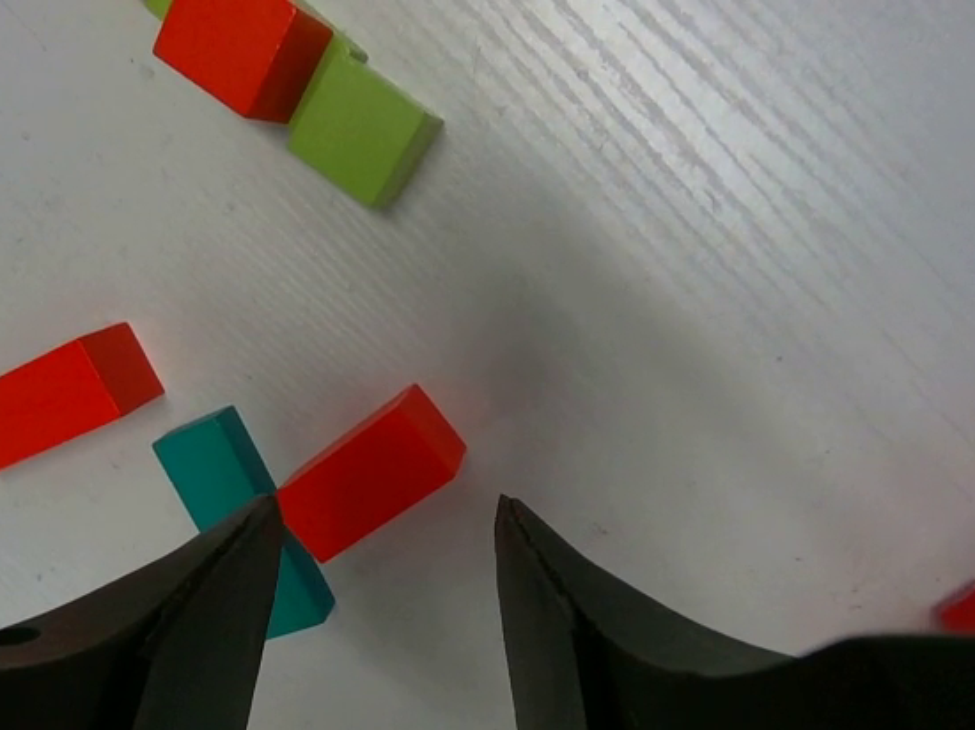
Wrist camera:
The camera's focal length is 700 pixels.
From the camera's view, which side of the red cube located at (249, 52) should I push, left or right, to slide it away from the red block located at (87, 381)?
left

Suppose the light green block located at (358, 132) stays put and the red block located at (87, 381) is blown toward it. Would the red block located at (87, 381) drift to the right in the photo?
yes

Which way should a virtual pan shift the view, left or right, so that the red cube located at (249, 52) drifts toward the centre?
left

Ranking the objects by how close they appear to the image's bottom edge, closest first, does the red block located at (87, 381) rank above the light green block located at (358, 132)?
yes

